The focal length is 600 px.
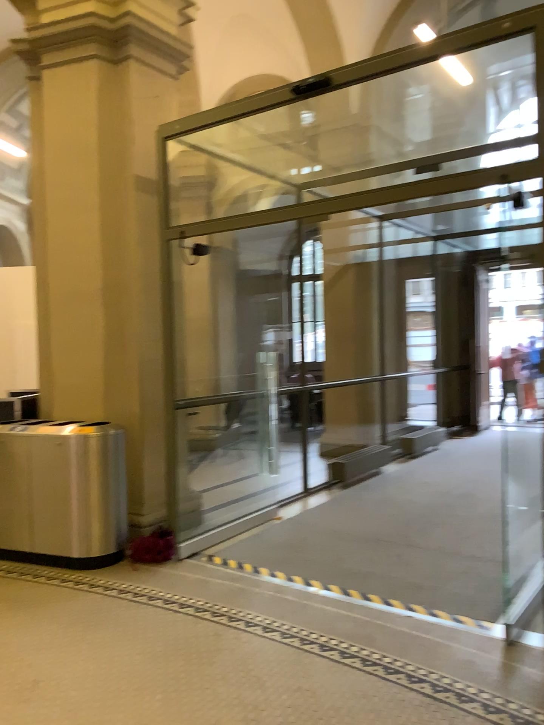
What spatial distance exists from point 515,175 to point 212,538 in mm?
3484

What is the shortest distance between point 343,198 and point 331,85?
722mm

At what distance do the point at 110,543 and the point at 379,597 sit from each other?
1.99m

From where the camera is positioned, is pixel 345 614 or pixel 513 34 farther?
pixel 345 614

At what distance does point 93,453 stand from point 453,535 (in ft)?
9.29

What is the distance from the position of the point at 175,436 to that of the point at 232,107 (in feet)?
8.13

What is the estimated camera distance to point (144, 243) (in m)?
4.98

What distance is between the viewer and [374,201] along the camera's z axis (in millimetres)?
3658

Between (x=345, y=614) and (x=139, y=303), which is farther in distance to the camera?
(x=139, y=303)

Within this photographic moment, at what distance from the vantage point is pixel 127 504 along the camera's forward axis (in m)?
4.95

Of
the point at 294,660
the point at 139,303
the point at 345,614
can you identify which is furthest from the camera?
the point at 139,303

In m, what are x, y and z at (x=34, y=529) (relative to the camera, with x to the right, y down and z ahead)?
(-1.76, 1.25, 4.46)

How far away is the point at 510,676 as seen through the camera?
9.29 feet

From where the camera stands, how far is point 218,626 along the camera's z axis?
3.37m

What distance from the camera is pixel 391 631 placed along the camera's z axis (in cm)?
326

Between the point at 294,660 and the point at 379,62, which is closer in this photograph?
the point at 294,660

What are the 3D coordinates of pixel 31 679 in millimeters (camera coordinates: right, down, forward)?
(-1158, 1529, 2893)

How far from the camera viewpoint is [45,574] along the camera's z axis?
422cm

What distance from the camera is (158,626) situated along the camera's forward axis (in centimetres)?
340

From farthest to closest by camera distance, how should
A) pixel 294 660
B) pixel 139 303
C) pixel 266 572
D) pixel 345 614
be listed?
pixel 139 303 → pixel 266 572 → pixel 345 614 → pixel 294 660

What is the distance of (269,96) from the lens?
13.7ft

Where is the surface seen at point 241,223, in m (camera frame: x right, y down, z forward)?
(-0.23, -0.97, 4.30)

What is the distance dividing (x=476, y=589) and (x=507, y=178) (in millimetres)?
2472
